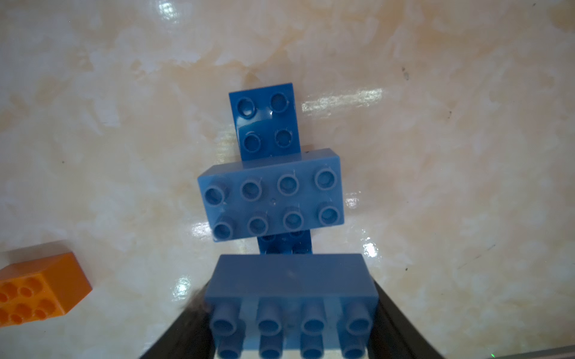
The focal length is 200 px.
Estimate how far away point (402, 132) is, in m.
0.12
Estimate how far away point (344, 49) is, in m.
0.11
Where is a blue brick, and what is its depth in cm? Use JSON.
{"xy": [278, 195], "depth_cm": 9.0}
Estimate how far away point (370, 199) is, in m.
0.14
